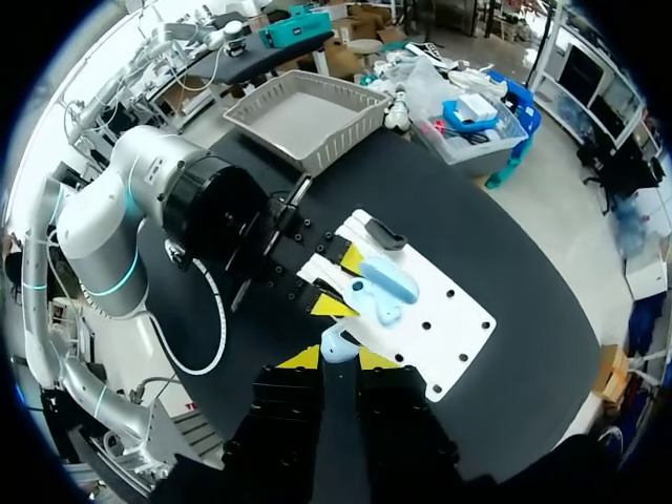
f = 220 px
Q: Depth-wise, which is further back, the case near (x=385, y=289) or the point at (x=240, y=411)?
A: The point at (x=240, y=411) is the more distant one.
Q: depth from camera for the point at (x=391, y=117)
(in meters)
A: I'd say 0.674 meters.
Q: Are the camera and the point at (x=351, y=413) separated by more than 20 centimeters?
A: Yes
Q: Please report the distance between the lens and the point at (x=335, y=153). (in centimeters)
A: Roughly 38.6 centimeters.
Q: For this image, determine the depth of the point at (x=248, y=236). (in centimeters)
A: 17.0 centimeters or so.
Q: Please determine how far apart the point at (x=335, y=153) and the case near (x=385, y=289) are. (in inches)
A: Just about 12.9 inches.
